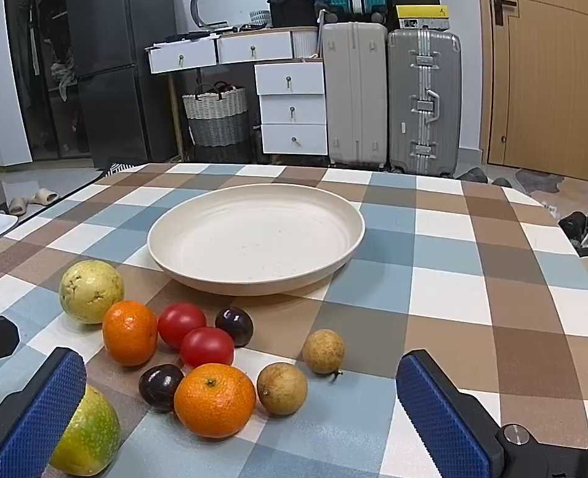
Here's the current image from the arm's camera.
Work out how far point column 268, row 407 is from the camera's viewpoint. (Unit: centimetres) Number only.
18.2
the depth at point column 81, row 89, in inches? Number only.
80.9
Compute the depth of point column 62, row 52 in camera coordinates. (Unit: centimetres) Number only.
205.0
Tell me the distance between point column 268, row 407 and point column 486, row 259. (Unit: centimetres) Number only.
25.0
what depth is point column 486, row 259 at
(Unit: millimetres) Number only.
324
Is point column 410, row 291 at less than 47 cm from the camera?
Yes.
